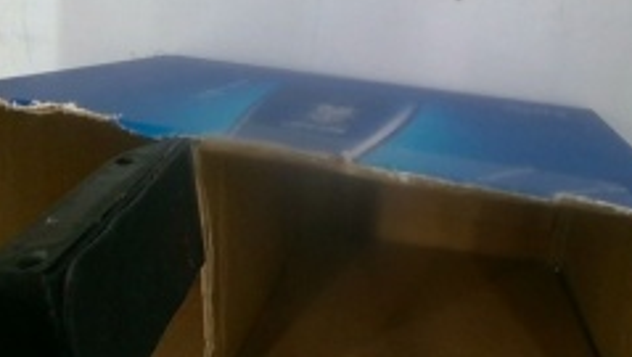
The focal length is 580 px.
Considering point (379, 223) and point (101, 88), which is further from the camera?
point (379, 223)

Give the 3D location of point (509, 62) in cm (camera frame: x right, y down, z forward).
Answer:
(10.5, -6.3, 29.8)

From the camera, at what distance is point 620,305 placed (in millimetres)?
218

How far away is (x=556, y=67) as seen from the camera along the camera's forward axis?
0.293m

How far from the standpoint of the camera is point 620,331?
0.712 ft

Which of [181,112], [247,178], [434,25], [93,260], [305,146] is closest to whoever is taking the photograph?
[93,260]

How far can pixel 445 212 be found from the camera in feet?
1.088

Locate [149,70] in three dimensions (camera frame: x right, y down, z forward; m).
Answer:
(-0.078, -0.052, 0.279)

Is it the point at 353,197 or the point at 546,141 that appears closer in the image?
the point at 546,141

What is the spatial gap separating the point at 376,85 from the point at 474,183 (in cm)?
15.3

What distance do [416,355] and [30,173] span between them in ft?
0.580

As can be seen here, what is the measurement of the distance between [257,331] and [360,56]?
0.154m

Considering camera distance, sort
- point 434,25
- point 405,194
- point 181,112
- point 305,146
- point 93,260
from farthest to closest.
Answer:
point 405,194, point 434,25, point 181,112, point 305,146, point 93,260

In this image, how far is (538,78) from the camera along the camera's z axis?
0.976 feet

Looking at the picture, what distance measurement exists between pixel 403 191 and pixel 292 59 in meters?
0.099

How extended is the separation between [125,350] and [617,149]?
20.1cm

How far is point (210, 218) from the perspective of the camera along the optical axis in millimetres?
188

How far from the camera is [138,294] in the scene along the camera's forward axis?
83 millimetres

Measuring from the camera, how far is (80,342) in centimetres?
6.9

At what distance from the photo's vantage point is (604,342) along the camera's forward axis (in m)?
0.235

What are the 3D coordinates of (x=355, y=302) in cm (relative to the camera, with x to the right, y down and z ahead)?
(2.0, 5.8, 27.7)

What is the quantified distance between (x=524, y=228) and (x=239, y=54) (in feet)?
0.633
